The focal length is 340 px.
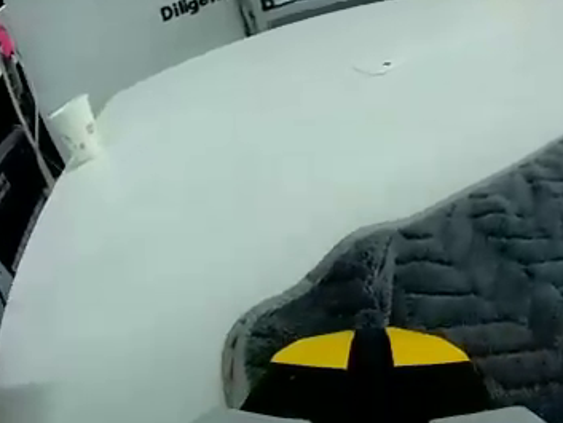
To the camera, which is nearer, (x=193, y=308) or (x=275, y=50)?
(x=193, y=308)

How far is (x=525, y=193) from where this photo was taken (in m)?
0.141

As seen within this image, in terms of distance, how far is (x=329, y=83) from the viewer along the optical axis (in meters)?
0.371

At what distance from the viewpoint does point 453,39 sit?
41.0 cm

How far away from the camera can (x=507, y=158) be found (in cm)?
18.0

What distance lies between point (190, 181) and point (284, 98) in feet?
0.517

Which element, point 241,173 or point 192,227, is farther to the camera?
point 241,173

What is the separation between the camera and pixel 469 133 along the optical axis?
215 mm

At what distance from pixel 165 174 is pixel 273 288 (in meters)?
0.193

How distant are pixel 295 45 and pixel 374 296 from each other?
22.86 inches

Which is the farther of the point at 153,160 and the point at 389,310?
the point at 153,160

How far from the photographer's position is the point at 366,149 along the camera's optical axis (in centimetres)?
24.0

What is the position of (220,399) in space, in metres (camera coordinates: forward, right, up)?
(0.128, -0.030, -0.079)

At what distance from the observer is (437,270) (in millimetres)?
130

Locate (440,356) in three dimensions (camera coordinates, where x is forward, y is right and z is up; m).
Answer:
(0.085, 0.044, -0.044)

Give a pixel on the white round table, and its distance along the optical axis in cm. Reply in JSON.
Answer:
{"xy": [263, 149], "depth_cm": 28.8}

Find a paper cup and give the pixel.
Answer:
(75, 131)

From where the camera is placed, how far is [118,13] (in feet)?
6.257

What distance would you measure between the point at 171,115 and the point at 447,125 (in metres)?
0.375
